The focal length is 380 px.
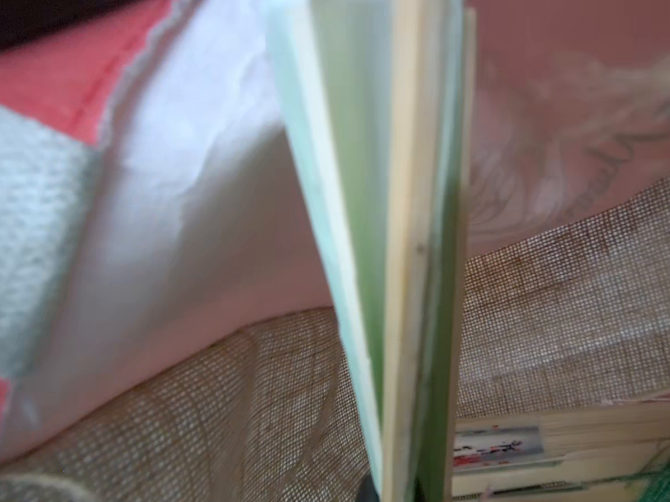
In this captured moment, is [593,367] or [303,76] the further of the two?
[593,367]

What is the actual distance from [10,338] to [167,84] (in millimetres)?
45

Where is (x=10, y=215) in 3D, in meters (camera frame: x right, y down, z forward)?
(-0.046, -0.004, 0.063)

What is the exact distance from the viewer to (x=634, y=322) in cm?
18.0

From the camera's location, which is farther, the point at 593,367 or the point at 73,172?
the point at 593,367

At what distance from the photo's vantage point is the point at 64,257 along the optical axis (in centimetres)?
6.6

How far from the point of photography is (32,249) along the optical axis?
0.064 metres

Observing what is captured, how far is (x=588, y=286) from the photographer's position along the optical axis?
7.52 inches

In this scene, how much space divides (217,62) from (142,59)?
0.037 feet

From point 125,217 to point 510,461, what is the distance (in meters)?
0.209

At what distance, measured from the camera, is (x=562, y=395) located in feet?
0.643

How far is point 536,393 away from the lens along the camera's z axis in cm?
20.5

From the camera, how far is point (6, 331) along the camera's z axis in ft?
0.215

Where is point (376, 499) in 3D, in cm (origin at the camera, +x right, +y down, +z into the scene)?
(0.9, 5.1, 7.9)

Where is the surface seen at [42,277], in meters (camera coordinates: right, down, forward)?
(-0.044, 0.004, 0.066)

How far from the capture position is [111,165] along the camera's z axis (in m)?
0.068

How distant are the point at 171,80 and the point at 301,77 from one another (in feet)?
0.087

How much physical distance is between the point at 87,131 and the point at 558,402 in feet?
0.768

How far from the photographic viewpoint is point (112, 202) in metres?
0.069
